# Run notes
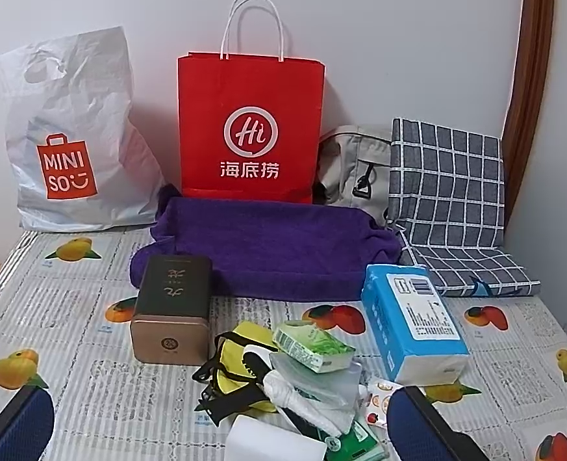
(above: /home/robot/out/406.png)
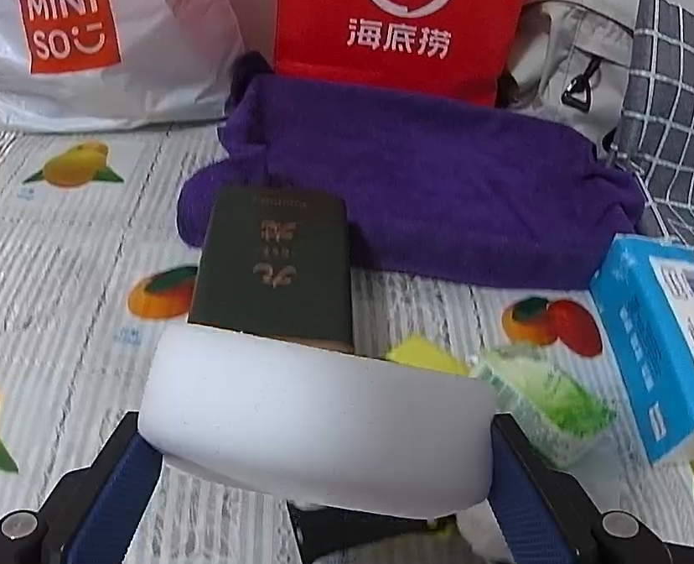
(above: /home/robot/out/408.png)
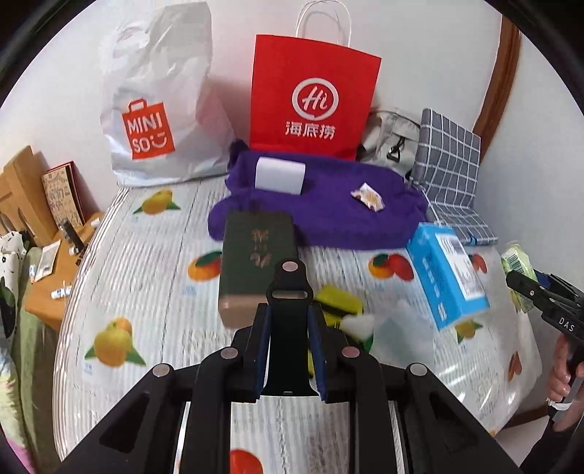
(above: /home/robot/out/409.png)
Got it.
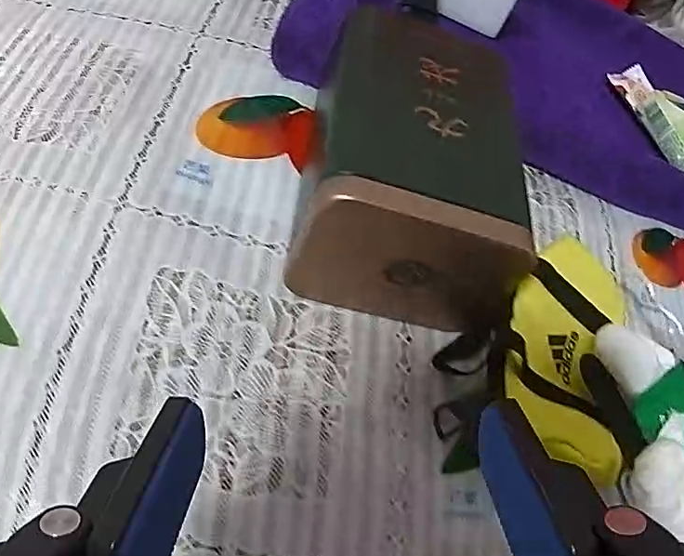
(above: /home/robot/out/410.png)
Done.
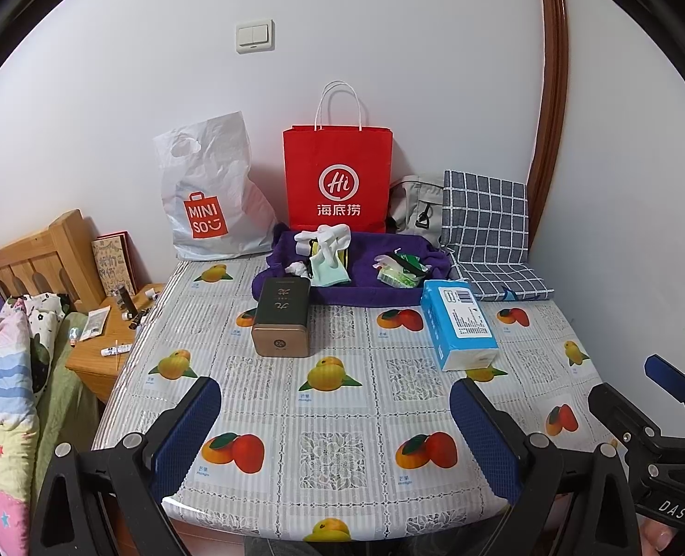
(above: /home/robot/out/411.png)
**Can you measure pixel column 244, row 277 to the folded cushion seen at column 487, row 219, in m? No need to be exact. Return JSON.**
{"answer_m": 0.56}

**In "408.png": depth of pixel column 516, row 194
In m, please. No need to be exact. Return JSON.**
{"answer_m": 0.45}

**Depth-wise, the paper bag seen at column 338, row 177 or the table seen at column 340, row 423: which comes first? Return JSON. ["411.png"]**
{"answer": "table"}

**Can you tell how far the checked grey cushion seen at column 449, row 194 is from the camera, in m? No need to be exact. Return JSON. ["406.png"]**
{"answer_m": 0.67}

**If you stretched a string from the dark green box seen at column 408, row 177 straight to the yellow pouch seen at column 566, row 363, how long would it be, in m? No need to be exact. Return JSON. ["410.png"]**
{"answer_m": 0.11}

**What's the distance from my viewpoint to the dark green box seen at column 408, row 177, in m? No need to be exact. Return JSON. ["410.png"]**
{"answer_m": 0.19}

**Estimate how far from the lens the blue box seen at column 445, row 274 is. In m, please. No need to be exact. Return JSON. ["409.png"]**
{"answer_m": 0.25}

